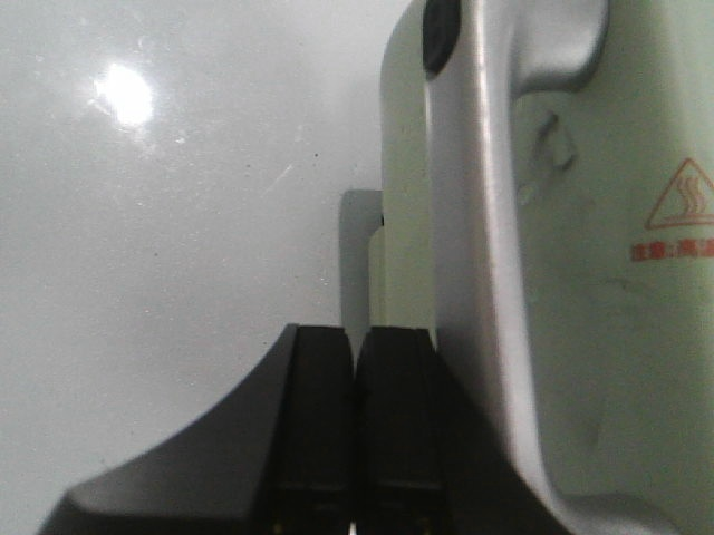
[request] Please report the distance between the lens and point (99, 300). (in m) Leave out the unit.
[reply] 0.290
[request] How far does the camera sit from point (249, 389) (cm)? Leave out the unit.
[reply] 8.6
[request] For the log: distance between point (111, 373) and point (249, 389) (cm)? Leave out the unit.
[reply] 23.2
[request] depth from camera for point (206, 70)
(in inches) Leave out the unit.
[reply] 13.4
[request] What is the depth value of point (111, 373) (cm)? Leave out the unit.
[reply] 28.5
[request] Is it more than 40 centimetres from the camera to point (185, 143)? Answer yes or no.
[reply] No.
